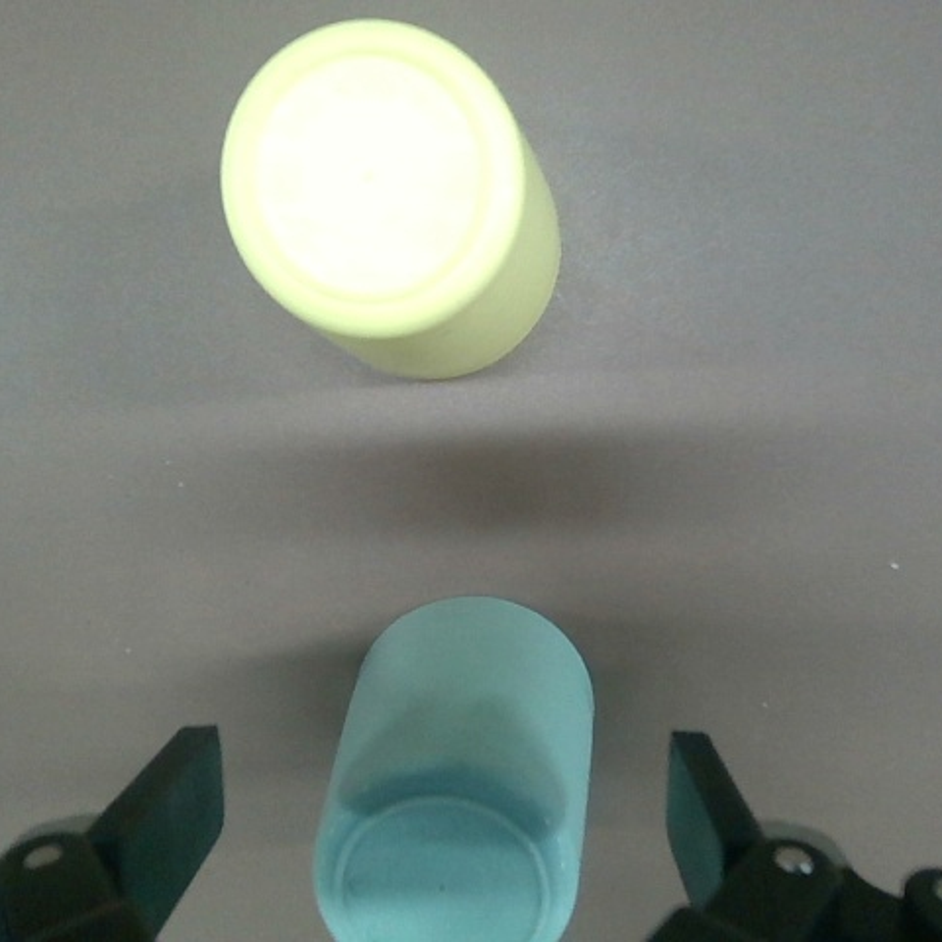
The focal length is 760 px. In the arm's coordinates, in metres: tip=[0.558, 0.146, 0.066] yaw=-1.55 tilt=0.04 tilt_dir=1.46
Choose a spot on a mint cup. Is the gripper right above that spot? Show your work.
Mint cup: pixel (452, 829)
Going straight down, the gripper lands at: (453, 750)
Offset right in the picture ≈ 0.001 m
Offset up in the picture ≈ -0.009 m
Picture right, in the arm's axes = (cos(yaw), sin(yaw)) = (cos(-1.55), sin(-1.55)) = (0.021, -1.000)
Picture up, in the arm's axes = (-sin(yaw), cos(yaw)) = (1.000, 0.021)
Move = offset right × picture right + offset up × picture up = 0.001 × (0.021, -1.000) + (-0.009) × (1.000, 0.021) = (-0.009, -0.001) m
Target = tip + move = (0.558, 0.146) + (-0.009, -0.001) = (0.549, 0.145) m
Distance to move = √((-0.009)² + (-0.001)²) = 0.009 m
Lined up (within 0.02 m)? 0.009 < 0.02, so yes
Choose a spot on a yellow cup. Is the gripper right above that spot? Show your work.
Yellow cup: pixel (391, 207)
Going straight down, the gripper lands at: (453, 750)
Offset right in the picture ≈ -0.008 m
Offset up in the picture ≈ 0.110 m
Picture right, in the arm's axes = (cos(yaw), sin(yaw)) = (cos(-1.55), sin(-1.55)) = (0.021, -1.000)
Picture up, in the arm's axes = (-sin(yaw), cos(yaw)) = (1.000, 0.021)
Move = offset right × picture right + offset up × picture up = -0.008 × (0.021, -1.000) + 0.110 × (1.000, 0.021) = (0.110, 0.010) m
Target = tip + move = (0.558, 0.146) + (0.110, 0.010) = (0.668, 0.156) m
Distance to move = √(0.110² + 0.010²) = 0.110 m
Lined up (within 0.02 m)? 0.110 ≥ 0.02, so no
